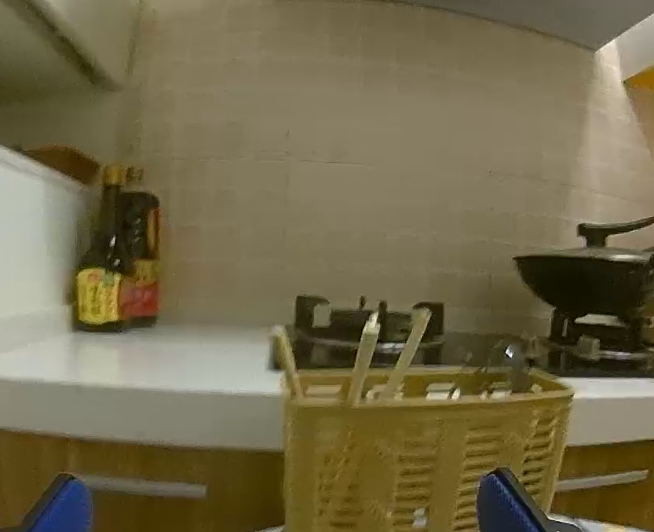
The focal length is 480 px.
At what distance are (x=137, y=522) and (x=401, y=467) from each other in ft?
0.91

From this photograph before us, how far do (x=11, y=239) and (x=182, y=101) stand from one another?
54.2 centimetres

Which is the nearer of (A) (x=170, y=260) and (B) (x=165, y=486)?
(B) (x=165, y=486)

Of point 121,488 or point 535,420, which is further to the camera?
point 121,488

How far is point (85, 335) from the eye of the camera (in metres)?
0.66

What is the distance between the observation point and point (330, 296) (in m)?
0.98

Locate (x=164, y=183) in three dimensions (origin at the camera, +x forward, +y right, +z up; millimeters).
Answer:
(949, -329, 177)

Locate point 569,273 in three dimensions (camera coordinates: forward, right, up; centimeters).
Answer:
(70.0, 38.5, 0.1)

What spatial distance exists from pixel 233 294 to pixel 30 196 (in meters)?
0.47

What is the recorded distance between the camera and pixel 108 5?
0.78 m

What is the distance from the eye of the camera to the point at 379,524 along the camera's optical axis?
249 mm

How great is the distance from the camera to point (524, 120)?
1038 mm

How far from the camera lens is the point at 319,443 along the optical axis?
0.804ft

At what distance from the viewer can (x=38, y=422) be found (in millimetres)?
356

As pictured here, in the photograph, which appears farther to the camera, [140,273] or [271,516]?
[140,273]

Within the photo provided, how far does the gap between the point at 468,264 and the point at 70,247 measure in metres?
0.78

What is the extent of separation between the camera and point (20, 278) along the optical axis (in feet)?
1.81

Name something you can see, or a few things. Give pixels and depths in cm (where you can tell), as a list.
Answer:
- sauce bottles (119, 263): 70.4 cm
- worktop (145, 365)
